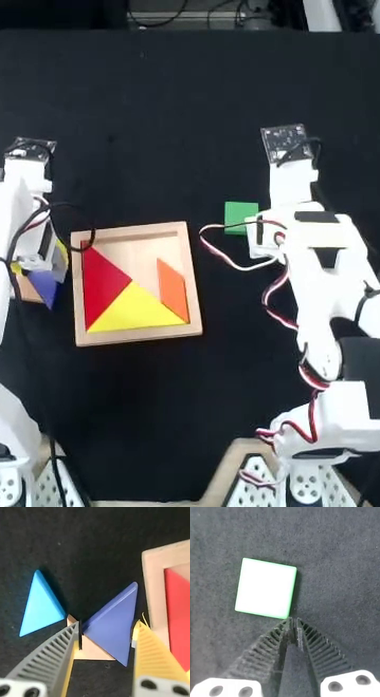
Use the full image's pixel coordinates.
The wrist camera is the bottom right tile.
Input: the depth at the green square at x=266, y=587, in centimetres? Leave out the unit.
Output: 12.0
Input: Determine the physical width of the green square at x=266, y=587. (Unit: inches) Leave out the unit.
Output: 1.4
